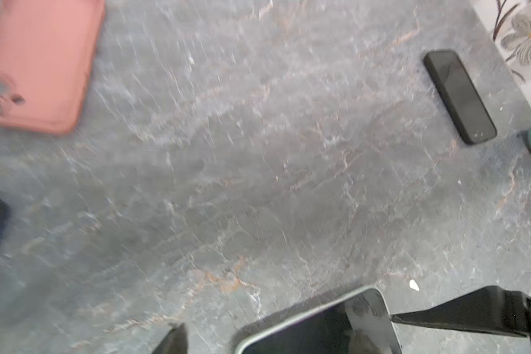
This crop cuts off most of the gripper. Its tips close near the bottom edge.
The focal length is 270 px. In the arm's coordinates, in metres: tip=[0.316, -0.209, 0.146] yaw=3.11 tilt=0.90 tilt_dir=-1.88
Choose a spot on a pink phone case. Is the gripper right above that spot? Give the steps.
Pink phone case: pixel (24, 83)
Spot straight below the gripper: (207, 320)
Error right in the picture ≈ -0.163 m
Error up in the picture ≈ 0.170 m
Picture right, in the arm's axes = (cos(yaw), sin(yaw)) = (cos(3.11), sin(3.11)) = (-1.000, 0.032)
Picture up, in the arm's axes = (-sin(yaw), cos(yaw)) = (-0.032, -1.000)
Move = error right × picture right + error up × picture up = -0.163 × (-1.000, 0.032) + 0.170 × (-0.032, -1.000) = (0.158, -0.175) m
Target = tip + move = (0.316, -0.209) + (0.158, -0.175) = (0.474, -0.384) m
Length of the move = √(0.158² + (-0.175)²) = 0.236 m
Lined up (within 0.02 m)? 0.236 ≥ 0.02, so no
